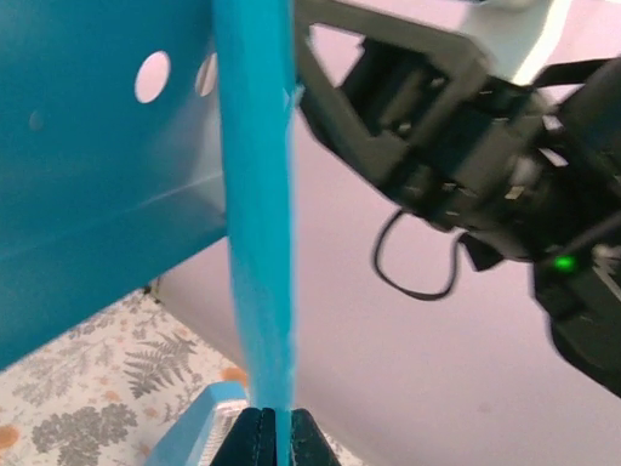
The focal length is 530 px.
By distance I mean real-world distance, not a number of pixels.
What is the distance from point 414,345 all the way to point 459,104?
1.921 ft

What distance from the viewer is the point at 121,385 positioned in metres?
0.712

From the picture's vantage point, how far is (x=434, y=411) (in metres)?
0.763

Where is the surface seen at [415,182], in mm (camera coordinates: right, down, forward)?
(41, -20, 212)

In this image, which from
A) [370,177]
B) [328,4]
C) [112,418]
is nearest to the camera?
[328,4]

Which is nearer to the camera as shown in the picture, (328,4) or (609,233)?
(328,4)

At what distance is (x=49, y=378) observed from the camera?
0.672 meters

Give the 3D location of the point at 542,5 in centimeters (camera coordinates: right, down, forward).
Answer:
(9.3, -9.2, 22.2)

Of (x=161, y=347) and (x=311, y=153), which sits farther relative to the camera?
(x=161, y=347)

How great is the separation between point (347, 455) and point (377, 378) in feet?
0.395

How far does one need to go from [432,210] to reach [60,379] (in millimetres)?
638

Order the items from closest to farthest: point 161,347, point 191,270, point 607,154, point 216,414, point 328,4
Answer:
1. point 328,4
2. point 607,154
3. point 216,414
4. point 161,347
5. point 191,270

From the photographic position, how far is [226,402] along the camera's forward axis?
19.62 inches

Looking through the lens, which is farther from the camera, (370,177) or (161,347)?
(161,347)

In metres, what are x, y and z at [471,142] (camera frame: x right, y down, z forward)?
(0.061, -0.035, 0.208)

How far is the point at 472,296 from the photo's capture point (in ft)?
2.291

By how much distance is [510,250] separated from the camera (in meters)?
0.282

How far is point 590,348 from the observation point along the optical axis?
265 mm

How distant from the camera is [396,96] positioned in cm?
21.1

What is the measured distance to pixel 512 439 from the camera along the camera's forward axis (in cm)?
72.1

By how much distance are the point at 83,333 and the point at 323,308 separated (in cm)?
36.7

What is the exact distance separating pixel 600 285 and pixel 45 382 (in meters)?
0.661

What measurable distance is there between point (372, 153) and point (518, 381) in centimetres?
59.0
